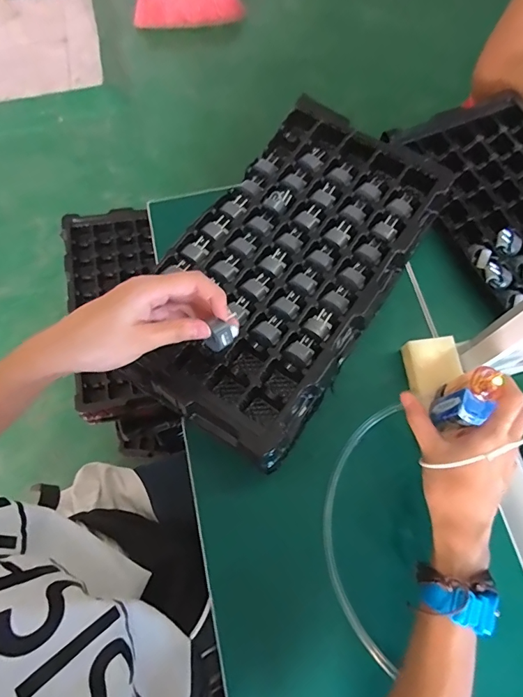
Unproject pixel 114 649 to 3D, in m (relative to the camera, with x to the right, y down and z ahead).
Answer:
(-0.089, 0.181, 0.254)

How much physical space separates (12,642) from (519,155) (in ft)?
2.248

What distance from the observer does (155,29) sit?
1.799m

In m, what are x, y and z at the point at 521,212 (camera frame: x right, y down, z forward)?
(0.314, -0.164, 0.509)

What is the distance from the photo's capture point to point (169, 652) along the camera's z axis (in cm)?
32.8

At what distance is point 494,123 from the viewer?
550mm

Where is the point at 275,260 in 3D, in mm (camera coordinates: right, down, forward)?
(15, -91, 434)

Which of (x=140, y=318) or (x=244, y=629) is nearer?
(x=140, y=318)

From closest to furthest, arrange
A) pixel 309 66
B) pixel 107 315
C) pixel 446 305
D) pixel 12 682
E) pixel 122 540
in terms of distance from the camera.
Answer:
pixel 12 682
pixel 107 315
pixel 122 540
pixel 446 305
pixel 309 66

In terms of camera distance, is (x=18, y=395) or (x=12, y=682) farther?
(x=18, y=395)

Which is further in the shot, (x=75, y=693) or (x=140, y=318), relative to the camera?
(x=140, y=318)

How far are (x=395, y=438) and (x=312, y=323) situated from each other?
5.89 inches

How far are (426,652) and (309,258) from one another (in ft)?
1.131

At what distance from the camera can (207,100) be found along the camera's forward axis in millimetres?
1645

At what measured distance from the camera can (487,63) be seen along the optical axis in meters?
0.585

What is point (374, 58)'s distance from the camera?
1811 millimetres

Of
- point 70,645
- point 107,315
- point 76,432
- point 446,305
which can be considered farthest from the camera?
point 76,432

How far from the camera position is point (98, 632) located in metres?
0.252

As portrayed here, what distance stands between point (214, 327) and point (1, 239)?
4.780 ft

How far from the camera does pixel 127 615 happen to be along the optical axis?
0.284 meters

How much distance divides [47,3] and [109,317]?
91.65 inches

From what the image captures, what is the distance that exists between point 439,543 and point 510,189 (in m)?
0.431

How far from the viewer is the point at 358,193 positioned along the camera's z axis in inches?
17.76
